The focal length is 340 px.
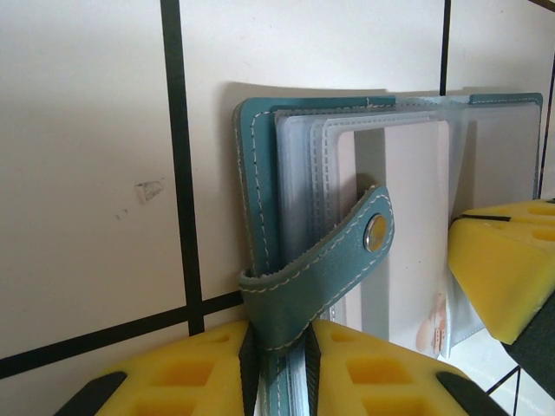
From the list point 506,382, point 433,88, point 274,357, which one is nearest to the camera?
point 274,357

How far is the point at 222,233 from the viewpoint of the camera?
8.4 centimetres

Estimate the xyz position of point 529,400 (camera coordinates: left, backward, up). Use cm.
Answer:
(-16.9, -22.8, -12.8)

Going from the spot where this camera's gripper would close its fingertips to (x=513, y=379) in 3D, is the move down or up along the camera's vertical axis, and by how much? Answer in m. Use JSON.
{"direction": "down", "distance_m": 0.069}

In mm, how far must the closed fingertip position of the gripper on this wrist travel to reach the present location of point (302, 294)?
20

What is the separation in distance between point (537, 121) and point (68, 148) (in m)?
0.187

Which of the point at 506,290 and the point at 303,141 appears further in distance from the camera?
the point at 506,290

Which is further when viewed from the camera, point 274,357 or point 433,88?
point 433,88

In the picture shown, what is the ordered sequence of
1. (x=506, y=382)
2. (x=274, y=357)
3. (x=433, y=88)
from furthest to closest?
(x=506, y=382)
(x=433, y=88)
(x=274, y=357)

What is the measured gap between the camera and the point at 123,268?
0.236 feet

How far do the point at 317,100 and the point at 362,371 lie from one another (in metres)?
0.066

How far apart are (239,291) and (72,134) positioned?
0.171ft

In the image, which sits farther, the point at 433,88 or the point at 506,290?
the point at 433,88

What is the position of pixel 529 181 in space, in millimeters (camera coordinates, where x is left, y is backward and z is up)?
(-121, -162, 14)

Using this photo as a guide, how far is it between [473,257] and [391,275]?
3.3 cm

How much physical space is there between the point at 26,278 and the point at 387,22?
0.377ft

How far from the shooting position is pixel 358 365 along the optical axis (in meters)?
0.070

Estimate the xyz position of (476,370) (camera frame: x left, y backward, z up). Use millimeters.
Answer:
(-104, -176, -83)

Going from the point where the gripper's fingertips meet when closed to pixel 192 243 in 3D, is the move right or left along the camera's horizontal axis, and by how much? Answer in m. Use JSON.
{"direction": "left", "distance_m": 0.021}

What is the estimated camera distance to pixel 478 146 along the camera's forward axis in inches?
5.07

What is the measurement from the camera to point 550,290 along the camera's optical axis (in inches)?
3.64

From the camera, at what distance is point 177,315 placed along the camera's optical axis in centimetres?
8.0

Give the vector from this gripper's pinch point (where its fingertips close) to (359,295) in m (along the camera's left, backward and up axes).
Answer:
(-0.022, -0.002, 0.010)

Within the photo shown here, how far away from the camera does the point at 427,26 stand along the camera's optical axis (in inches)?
4.56

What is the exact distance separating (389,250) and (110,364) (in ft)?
0.254

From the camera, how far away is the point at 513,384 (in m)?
0.208

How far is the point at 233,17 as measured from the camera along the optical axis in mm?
78
